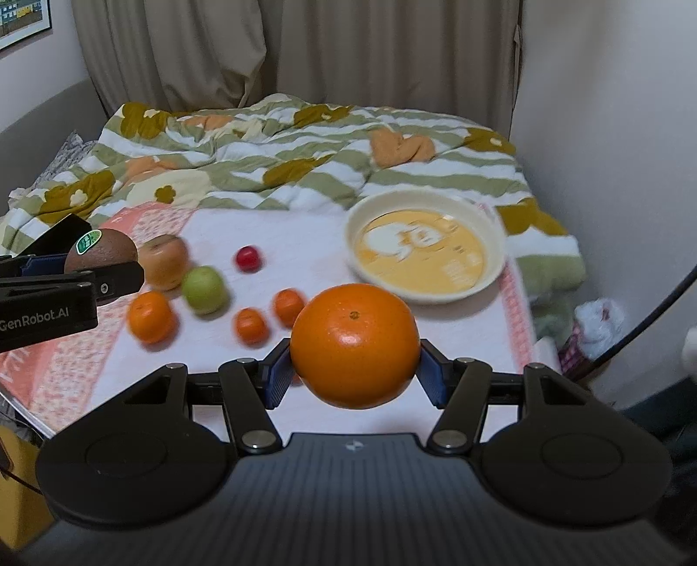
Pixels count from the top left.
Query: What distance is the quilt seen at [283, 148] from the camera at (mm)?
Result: about 1005 mm
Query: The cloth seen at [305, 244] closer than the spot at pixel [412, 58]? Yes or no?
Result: yes
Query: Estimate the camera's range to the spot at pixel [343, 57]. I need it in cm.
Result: about 124.3 cm
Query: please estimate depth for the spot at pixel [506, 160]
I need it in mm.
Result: about 920 mm
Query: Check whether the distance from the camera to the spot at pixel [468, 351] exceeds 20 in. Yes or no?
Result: no
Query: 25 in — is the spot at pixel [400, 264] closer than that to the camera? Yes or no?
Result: yes
